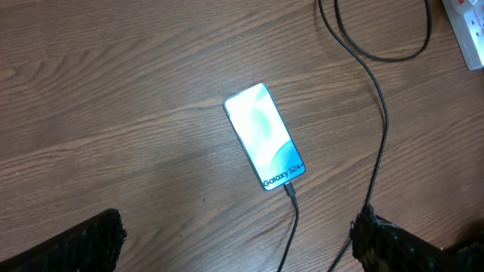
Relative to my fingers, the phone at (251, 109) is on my right.
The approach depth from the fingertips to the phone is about twenty-nine centimetres.
